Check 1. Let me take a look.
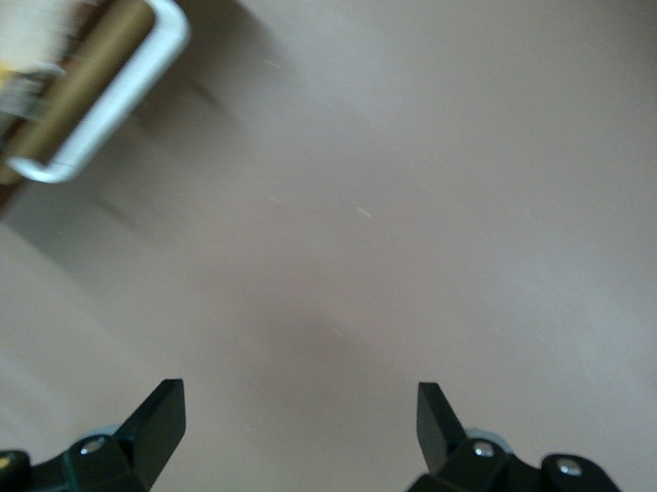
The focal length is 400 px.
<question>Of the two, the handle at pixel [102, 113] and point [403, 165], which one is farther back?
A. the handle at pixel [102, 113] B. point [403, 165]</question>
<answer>B.</answer>
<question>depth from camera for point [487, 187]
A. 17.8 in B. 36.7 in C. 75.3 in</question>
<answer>A.</answer>
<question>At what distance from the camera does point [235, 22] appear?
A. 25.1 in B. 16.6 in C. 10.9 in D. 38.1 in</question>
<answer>B.</answer>
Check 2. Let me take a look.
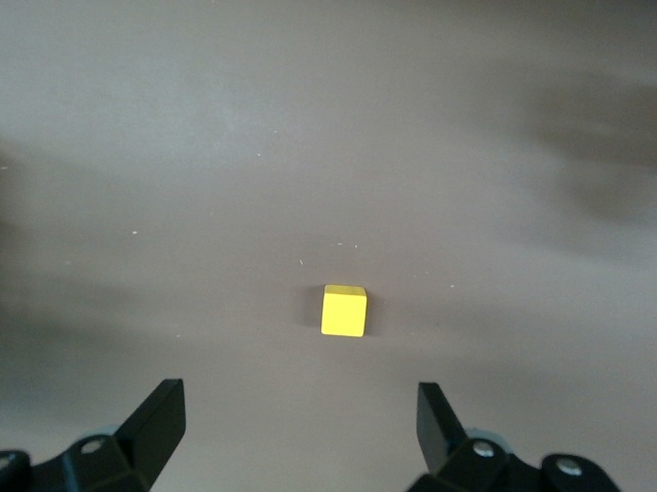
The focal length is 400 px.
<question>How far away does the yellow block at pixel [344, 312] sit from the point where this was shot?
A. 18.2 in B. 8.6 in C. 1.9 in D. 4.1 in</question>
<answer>A.</answer>
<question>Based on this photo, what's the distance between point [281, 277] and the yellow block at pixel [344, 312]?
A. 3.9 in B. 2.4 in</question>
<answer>A.</answer>
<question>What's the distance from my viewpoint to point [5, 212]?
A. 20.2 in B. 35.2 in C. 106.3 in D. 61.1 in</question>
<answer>A.</answer>
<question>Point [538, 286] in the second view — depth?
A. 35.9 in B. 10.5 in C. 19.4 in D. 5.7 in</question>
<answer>C.</answer>
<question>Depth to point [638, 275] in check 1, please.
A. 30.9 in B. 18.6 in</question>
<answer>B.</answer>
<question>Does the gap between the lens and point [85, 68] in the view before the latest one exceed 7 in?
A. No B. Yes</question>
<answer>B.</answer>
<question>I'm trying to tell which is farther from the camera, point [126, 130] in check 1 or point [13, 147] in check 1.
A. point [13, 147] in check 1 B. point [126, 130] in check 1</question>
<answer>B.</answer>
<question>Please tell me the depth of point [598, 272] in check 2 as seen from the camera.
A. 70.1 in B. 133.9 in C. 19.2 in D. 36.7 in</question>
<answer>C.</answer>
